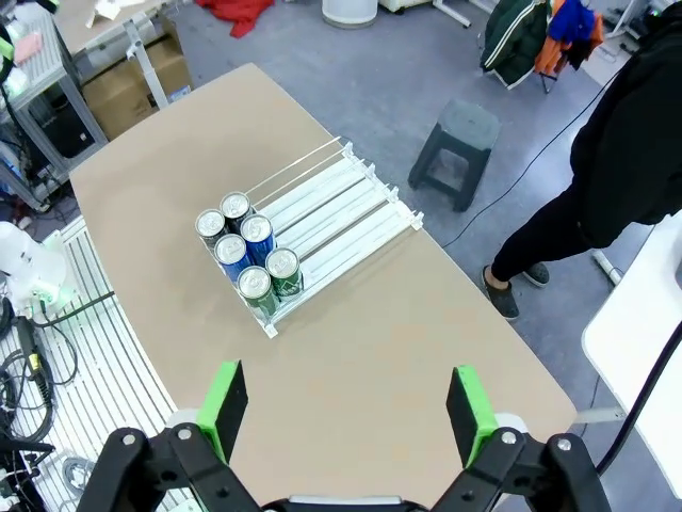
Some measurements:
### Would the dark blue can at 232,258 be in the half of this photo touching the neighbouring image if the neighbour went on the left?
yes

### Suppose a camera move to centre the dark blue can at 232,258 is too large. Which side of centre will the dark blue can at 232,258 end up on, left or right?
right

